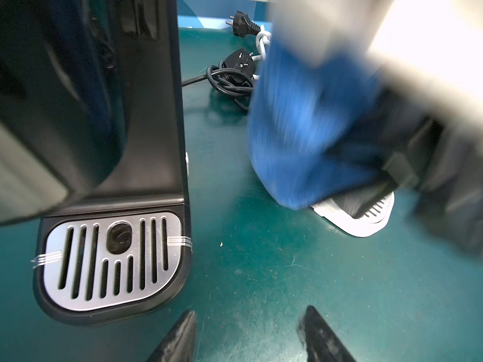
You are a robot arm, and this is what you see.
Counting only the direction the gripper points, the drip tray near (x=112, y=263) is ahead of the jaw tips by 5.7 centimeters.
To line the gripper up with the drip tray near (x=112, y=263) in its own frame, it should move 11.0 centimeters left and 3.8 centimeters down.
